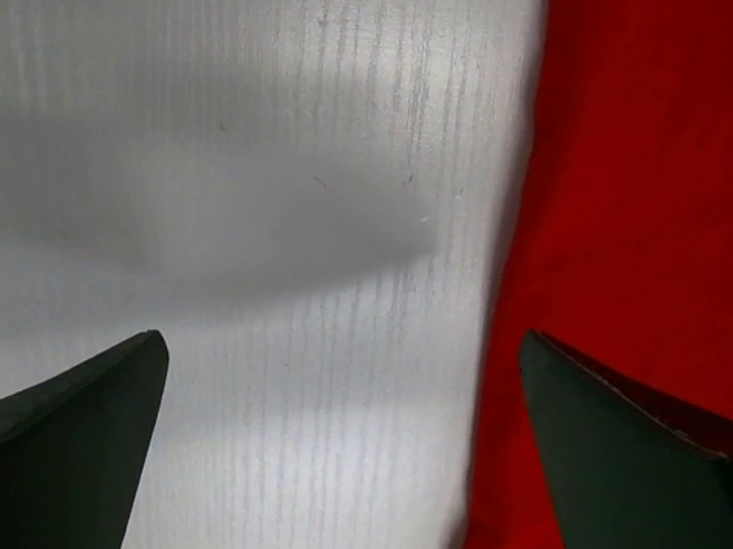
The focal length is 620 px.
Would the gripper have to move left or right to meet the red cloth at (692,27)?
Confirmed: right.
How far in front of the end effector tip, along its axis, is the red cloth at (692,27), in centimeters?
Something like 7cm.
